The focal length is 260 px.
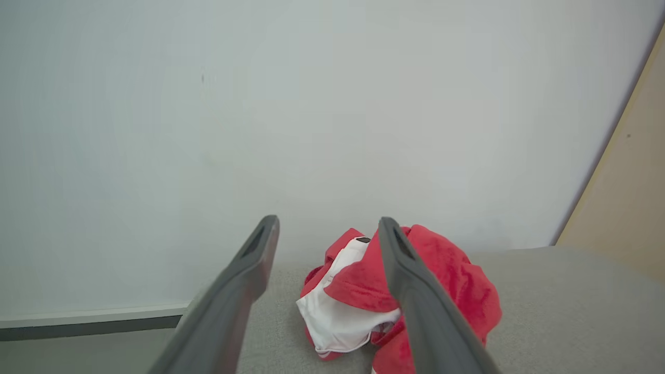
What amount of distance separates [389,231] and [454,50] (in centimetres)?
67.3

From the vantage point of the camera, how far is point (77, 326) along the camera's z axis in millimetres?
556

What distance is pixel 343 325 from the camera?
0.779 ft

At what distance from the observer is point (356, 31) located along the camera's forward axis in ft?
1.659

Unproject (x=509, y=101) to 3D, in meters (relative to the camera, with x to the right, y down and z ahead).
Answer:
(0.504, -0.300, 0.700)

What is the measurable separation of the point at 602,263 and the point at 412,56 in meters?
0.604

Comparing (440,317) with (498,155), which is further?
(498,155)

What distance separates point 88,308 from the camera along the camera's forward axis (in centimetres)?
55.2

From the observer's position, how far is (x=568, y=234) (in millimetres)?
926

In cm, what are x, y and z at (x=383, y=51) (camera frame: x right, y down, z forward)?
(11.1, -33.5, 53.8)

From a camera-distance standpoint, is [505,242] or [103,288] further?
[505,242]

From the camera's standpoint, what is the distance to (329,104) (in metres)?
0.548

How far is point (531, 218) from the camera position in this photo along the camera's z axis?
981mm

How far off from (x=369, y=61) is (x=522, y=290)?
20.38 inches

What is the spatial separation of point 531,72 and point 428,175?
40.9 centimetres

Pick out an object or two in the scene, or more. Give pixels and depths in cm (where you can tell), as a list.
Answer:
- seat (561, 307): 35.9 cm
- clothing (443, 278)

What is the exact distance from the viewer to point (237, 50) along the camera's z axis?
17.95 inches
